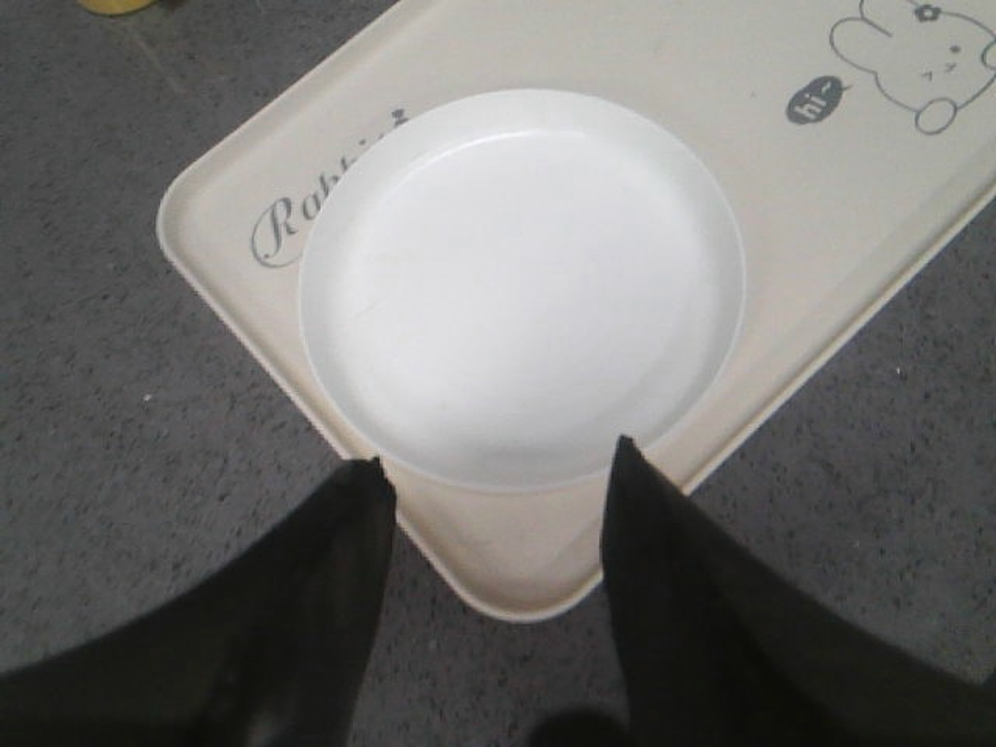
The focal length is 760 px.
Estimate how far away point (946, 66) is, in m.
0.345
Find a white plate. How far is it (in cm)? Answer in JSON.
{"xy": [523, 265], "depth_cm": 33.0}
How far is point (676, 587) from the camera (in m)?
0.092
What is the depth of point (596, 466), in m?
0.286
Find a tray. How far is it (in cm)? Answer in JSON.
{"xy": [848, 148], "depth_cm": 33.6}
